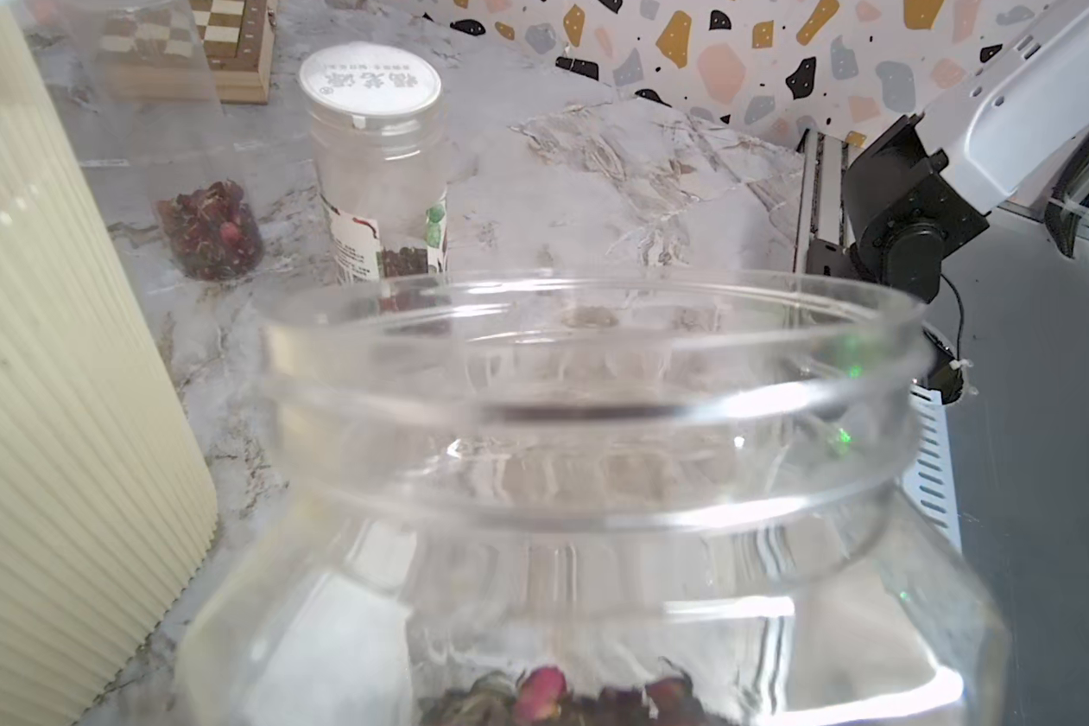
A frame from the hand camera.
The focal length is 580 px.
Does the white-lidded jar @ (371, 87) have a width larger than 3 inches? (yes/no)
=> no
